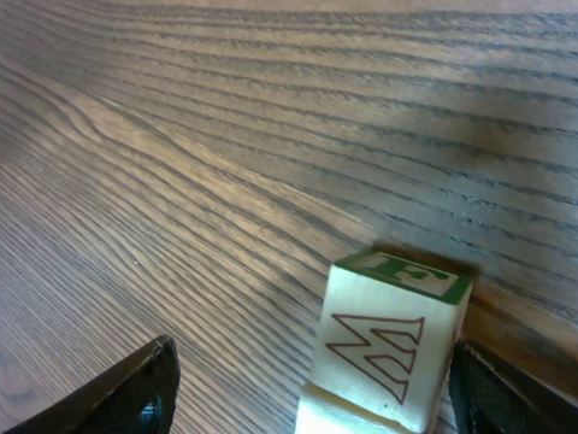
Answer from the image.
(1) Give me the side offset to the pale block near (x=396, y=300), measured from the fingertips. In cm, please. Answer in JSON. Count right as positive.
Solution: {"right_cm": 1.9}
